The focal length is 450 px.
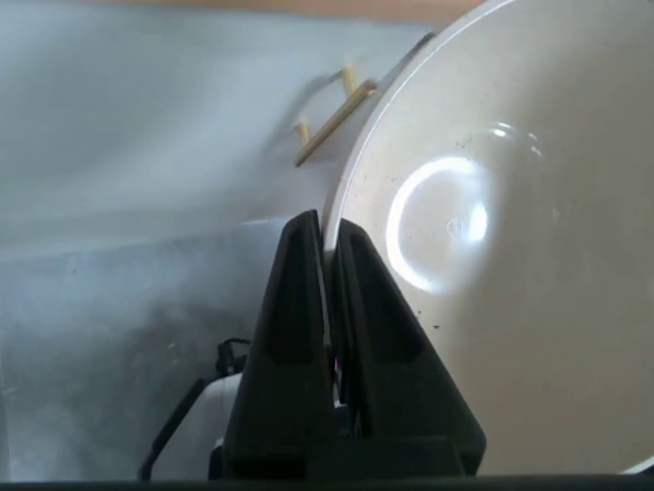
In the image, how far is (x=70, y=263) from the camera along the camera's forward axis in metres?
0.76

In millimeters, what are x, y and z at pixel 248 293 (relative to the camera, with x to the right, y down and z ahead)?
(-160, 99, 895)

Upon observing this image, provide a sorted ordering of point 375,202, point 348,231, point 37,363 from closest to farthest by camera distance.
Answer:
point 348,231
point 375,202
point 37,363

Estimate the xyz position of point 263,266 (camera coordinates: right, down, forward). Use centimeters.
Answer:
(-13.0, 4.4, 90.4)

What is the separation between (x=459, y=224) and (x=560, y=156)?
45 millimetres

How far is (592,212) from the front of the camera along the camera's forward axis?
17.9 centimetres

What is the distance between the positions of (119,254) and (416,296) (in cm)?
74.6

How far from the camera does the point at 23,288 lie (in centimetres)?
72.3

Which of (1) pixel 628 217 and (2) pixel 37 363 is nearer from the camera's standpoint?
(1) pixel 628 217

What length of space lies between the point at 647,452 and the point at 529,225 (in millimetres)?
86

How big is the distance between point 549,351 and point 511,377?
19mm

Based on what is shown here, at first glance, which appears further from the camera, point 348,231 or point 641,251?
point 641,251

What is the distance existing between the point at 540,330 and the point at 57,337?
2.628 feet

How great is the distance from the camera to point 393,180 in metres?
0.16

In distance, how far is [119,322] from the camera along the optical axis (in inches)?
31.00

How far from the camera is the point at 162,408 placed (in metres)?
0.81

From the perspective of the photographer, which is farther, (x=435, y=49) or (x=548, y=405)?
(x=548, y=405)

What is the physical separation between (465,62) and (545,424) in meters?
0.13

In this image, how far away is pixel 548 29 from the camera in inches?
5.38

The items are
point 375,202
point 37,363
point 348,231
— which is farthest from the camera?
point 37,363

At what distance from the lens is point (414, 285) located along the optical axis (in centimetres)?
18.0

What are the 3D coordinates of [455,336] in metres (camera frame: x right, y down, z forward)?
(0.052, 0.037, 0.183)

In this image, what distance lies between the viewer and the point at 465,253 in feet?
0.60
